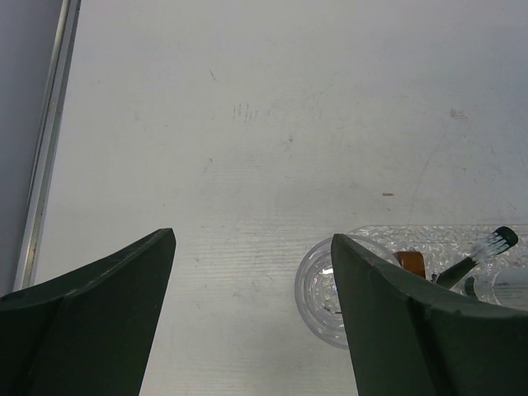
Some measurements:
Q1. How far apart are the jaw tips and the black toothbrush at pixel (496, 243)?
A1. It's 11.4 cm.

